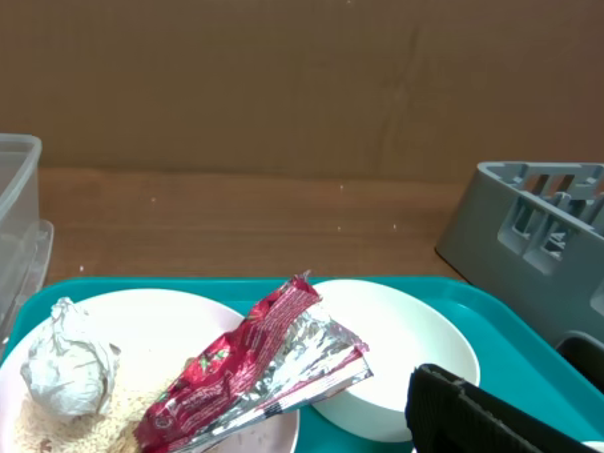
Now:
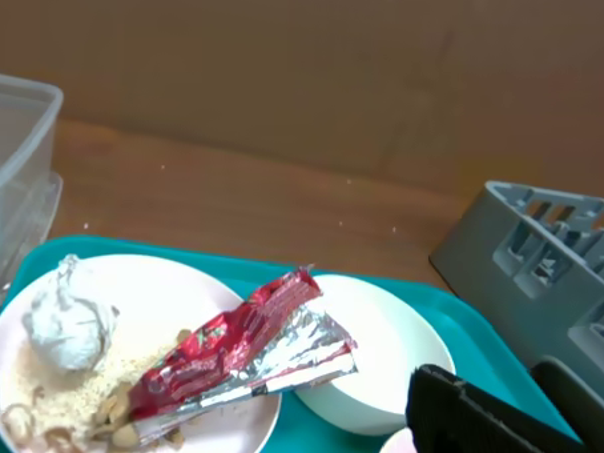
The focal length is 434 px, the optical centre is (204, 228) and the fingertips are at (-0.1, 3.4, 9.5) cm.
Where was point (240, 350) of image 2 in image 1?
[246, 370]
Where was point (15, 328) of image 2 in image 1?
[15, 381]
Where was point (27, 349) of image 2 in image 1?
[29, 401]
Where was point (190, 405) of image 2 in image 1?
[202, 436]
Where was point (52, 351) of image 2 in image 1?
[52, 398]
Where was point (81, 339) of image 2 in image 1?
[81, 382]
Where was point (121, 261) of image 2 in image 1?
[119, 298]
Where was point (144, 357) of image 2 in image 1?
[151, 392]
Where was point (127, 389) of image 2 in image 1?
[133, 428]
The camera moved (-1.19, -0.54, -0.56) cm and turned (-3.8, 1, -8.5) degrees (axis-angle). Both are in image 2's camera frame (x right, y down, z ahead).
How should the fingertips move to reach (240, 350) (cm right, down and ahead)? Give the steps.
In image 1: (246, 370)
Lens distortion: small
Corrected for the turn = (246, 370) rotated by (3.8, -1, 8.5) degrees = (219, 343)
Parallax in x = 219 − 240 = -21 px
Pixels from centre = 219 − 204 = 15 px
Depth = (focal length × move right − pixels from centre × move ahead) / parallax = (434 × (-1.19) − 15 × (-0.56)) / (-21) = (-516.46 − (-8.4)) / (-21) = -508.06 / (-21) = 24.2 cm
Right of the camera = (x − centre x) × depth / focal length = (240 − 204) × 24.2 / 434 = 2.0 cm
Down from the camera = (y − centre y) × depth / focal length = (350 − 228) × 24.2 / 434 = 6.8 cm
From the fingertips = (right, down, depth) − fingertips = (2.0, 6.8, 24.2) − (-0.1, 3.4, 9.5) = (2.1, 3.4, 14.7) cm
Between the fingers? no
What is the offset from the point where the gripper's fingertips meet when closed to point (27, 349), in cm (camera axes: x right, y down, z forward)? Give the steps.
In image 1: (29, 401)
Lens distortion: small
Corrected for the turn = (29, 401) rotated by (3.8, -1, 8.5) degrees = (3, 342)
Parallax in x = 3 − 27 = -24 px
Pixels from centre = 3 − 204 = -201 px
Depth = (focal length × move right − pixels from centre × move ahead) / parallax = (434 × (-1.19) − (-201) × (-0.56)) / (-24) = (-516.46 − 112.56) / (-24) = -629.02 / (-24) = 26.2 cm
Right of the camera = (x − centre x) × depth / focal length = (27 − 204) × 26.2 / 434 = -10.7 cm
Down from the camera = (y − centre y) × depth / focal length = (349 − 228) × 26.2 / 434 = 7.3 cm
From the fingertips = (right, down, depth) − fingertips = (-10.7, 7.3, 26.2) − (-0.1, 3.4, 9.5) = (-10.6, 3.9, 16.7) cm
Between the fingers? no
